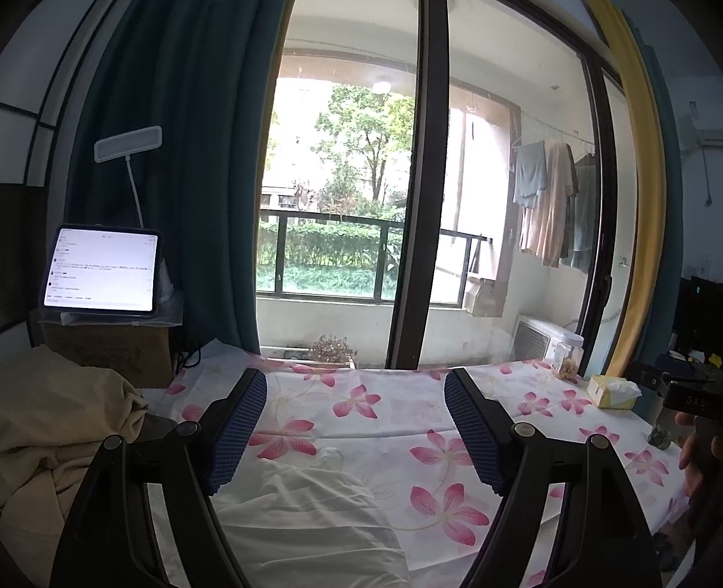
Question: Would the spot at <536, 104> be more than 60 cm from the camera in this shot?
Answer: Yes.

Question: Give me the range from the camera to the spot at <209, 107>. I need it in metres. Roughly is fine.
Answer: Around 0.38 m.

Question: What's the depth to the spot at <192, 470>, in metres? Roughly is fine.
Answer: Around 0.06 m.

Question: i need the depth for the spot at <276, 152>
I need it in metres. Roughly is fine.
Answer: Around 0.70 m.

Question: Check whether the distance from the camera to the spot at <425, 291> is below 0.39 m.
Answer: No.

